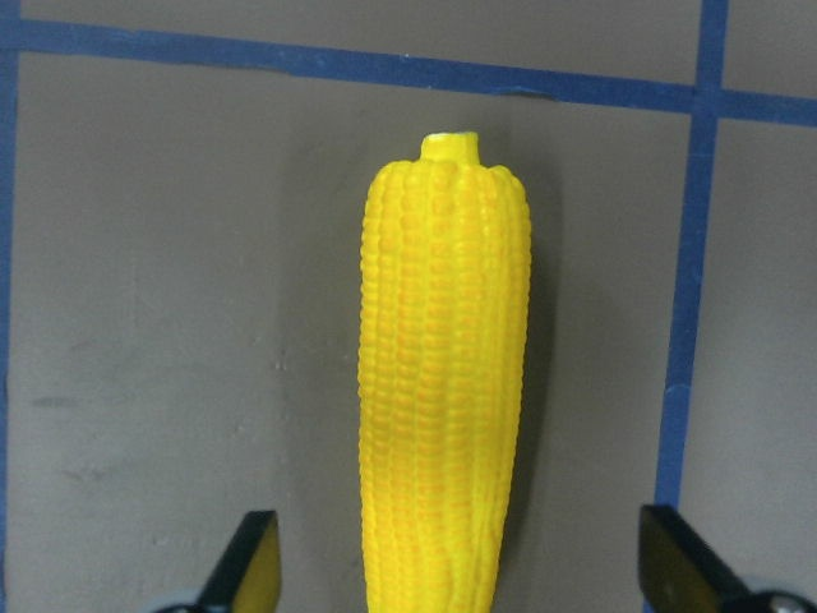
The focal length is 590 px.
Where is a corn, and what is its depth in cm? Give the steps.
Position in the image: (447, 222)
Endpoints: (358, 371), (520, 375)
Span in pixels = sqrt((520 - 358)^2 + (375 - 371)^2) = 162 px
True span ≈ 4.7 cm
Depth = focal length * true span / span in pixels = 590 * 4.7 / 162 = 17.1 cm
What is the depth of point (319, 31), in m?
0.192
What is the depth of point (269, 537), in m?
0.138
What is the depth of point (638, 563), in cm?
14.7
